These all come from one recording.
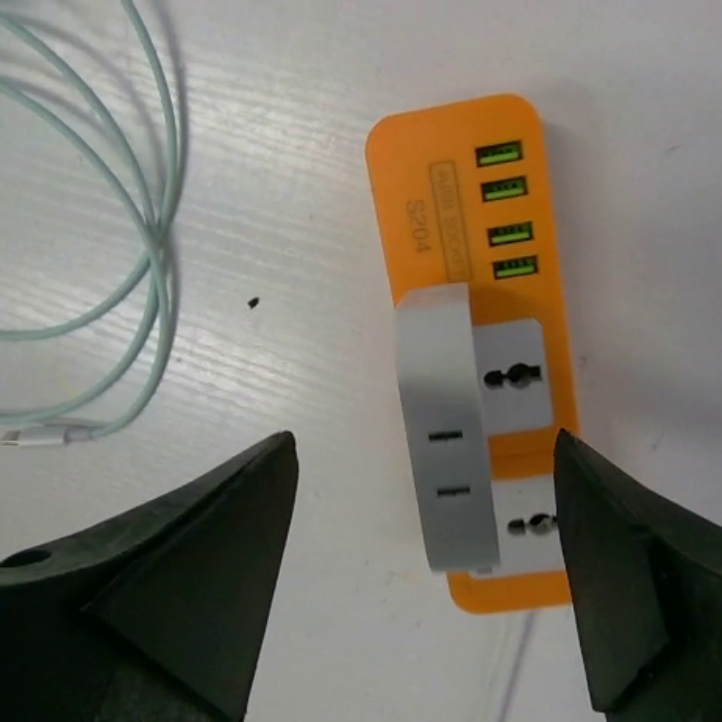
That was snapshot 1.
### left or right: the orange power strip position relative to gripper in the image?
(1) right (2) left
(1)

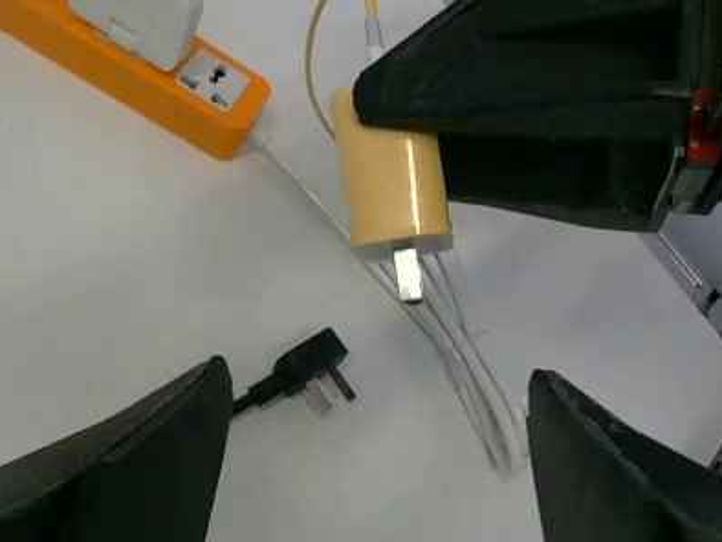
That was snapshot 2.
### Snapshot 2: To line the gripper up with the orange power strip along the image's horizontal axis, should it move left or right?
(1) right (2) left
(2)

